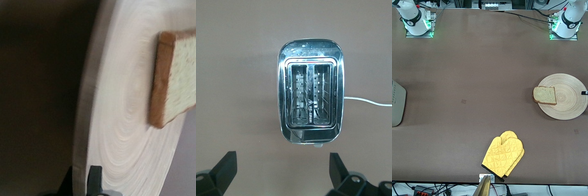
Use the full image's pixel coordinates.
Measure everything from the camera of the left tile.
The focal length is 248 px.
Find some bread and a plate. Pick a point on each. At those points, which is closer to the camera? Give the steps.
Bread: at (187, 74), depth ≈ 27.3 cm
Plate: at (136, 59), depth ≈ 21.4 cm
Compare the depths: 21.4 < 27.3
Closer: plate
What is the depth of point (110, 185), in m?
0.211
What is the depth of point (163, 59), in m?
0.241
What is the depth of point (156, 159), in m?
0.298
